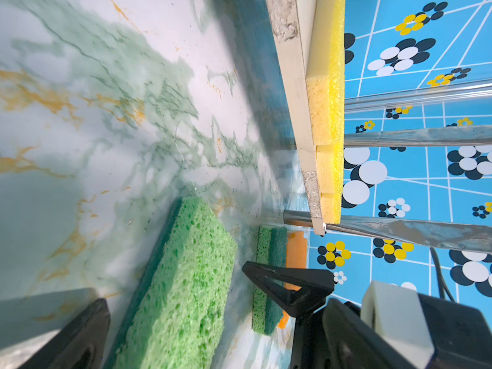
A vertical partition drawn in the image halfway between the yellow sponge at pixel <325, 64> and the green sponge at pixel <164, 354> splits the picture in two. Which part holds the yellow sponge at pixel <325, 64>: left or right?
Options: right | left
Answer:
right
Cutting the print down the middle and keeping only the right piece, would you still have most of the yellow sponge at pixel <325, 64>?
Options: no | yes
Answer:
yes
If the camera's far clipping plane were pulled steadily inward, which of the green sponge at pixel <164, 354> or the yellow sponge at pixel <325, 64> would get clipped first?
Options: the green sponge | the yellow sponge
Answer:
the yellow sponge
